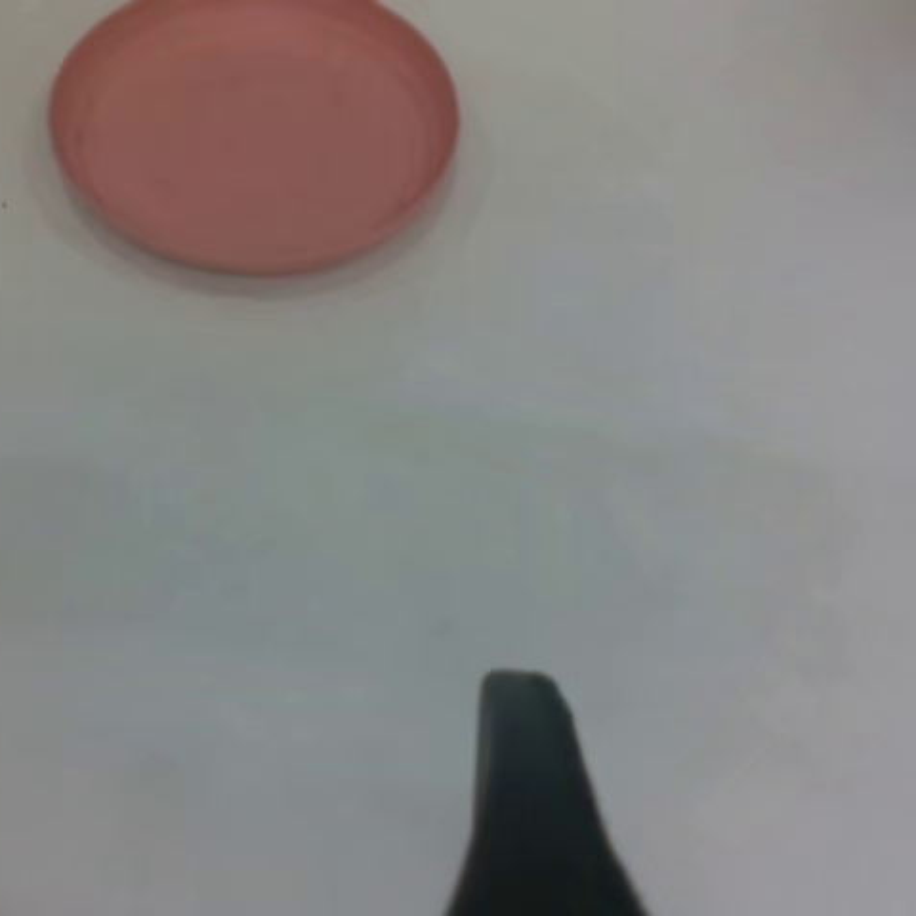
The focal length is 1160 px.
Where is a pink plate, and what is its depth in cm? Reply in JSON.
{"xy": [252, 130], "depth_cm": 59.5}
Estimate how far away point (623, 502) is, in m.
0.494
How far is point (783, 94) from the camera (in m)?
0.620
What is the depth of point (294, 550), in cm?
48.0
